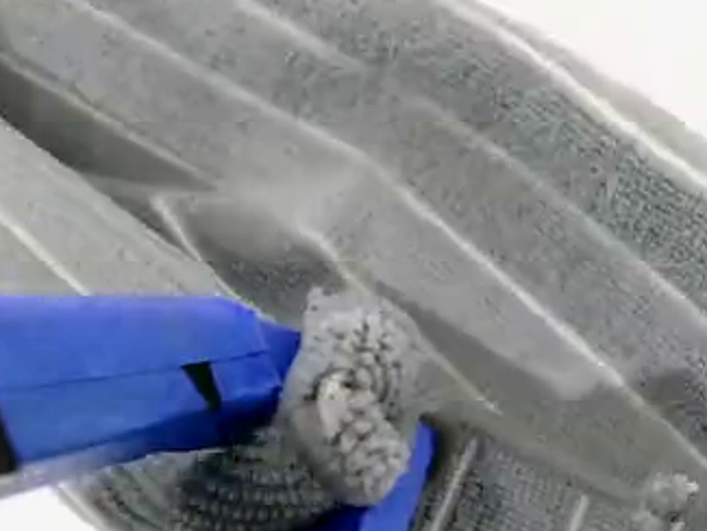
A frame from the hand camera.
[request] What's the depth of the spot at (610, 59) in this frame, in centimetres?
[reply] Around 21.7 centimetres
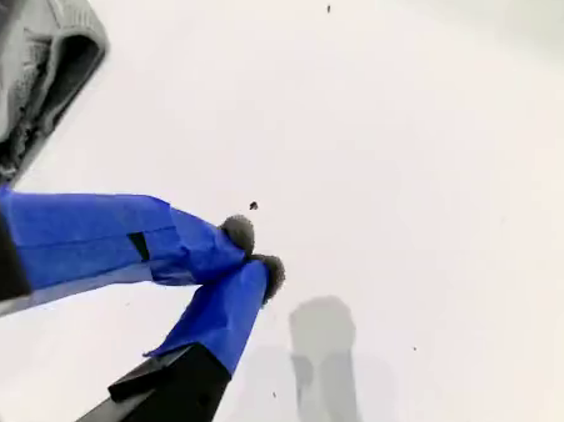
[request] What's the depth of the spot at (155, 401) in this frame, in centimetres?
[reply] Around 8.9 centimetres
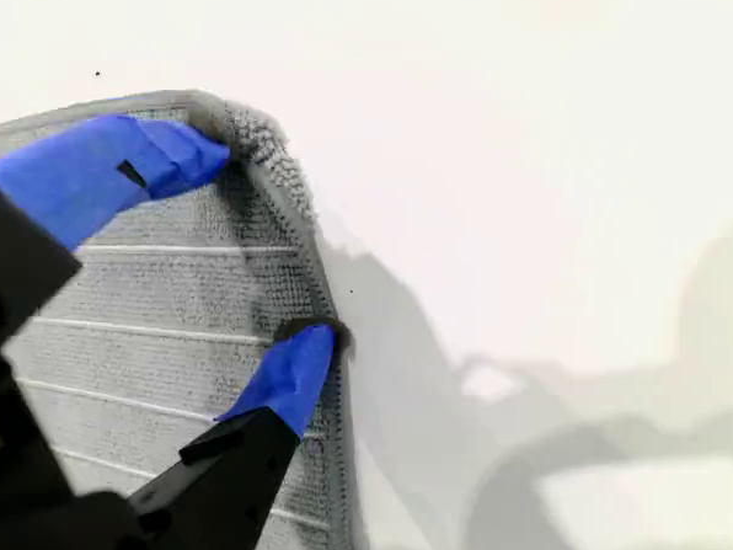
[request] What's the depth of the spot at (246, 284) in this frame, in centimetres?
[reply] Around 15.3 centimetres
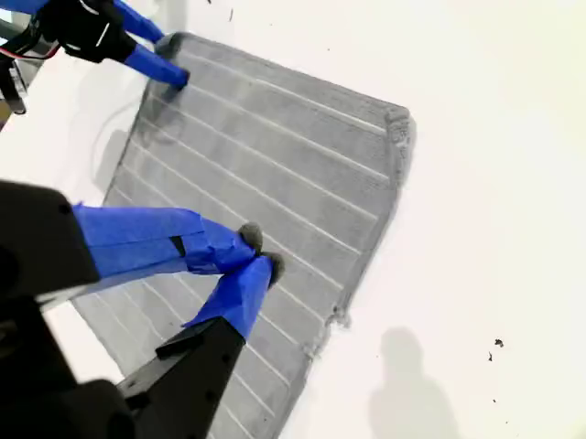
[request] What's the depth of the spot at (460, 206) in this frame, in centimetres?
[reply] Around 23.3 centimetres
